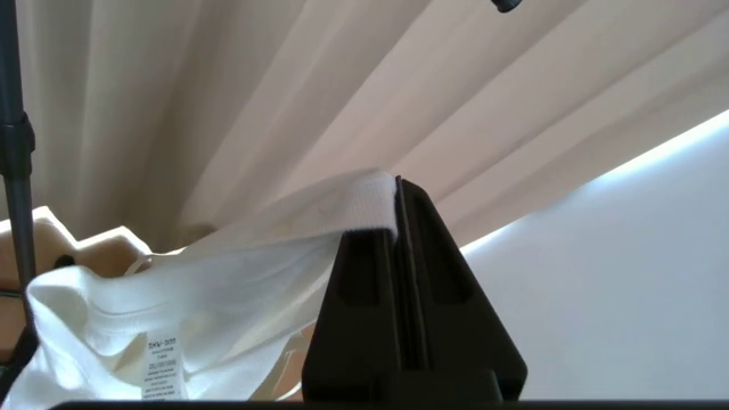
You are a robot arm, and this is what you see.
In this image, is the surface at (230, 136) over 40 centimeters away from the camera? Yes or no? Yes
